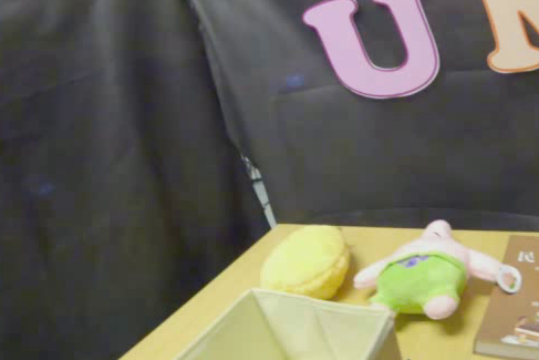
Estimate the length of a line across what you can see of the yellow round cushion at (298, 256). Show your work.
Actual size ≈ 14.7 cm
Edges: (270, 251), (350, 267)
Size in the image = sqrt((350 - 270)^2 + (267 - 251)^2) = 82 px
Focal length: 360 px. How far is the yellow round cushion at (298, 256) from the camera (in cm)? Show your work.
Distance = focal length * actual size / size in the image = 360 * 14.7 / 82 = 64.5 cm
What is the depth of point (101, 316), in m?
0.721
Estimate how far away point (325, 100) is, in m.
0.855
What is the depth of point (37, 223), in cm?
60.4
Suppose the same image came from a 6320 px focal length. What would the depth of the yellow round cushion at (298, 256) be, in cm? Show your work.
Distance = focal length * actual size / size in the image = 6320 * 14.7 / 82 = 1133.0 cm
